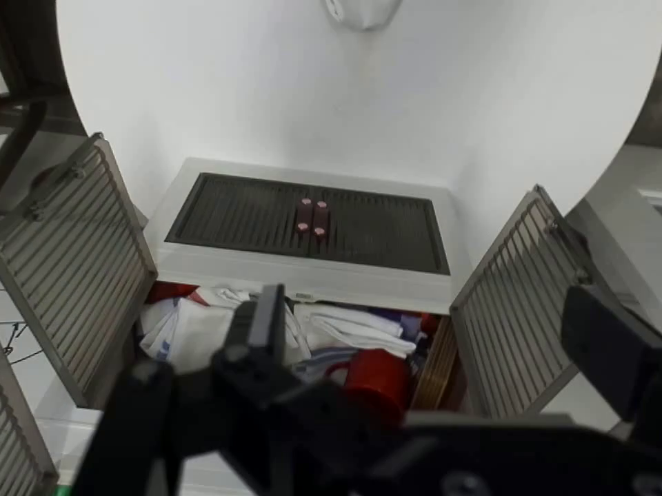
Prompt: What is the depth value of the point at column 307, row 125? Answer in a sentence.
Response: In this image, the depth of the point at column 307, row 125 is roughly 890 mm.

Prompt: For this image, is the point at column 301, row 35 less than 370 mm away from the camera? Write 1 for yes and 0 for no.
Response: 0

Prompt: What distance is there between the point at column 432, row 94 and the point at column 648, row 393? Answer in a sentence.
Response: The 3D distance between the point at column 432, row 94 and the point at column 648, row 393 comes to 802 mm.

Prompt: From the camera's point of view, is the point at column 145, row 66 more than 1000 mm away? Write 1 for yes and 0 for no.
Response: 0

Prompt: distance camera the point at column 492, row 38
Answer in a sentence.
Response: The point at column 492, row 38 lies at roughly 781 mm from the camera.

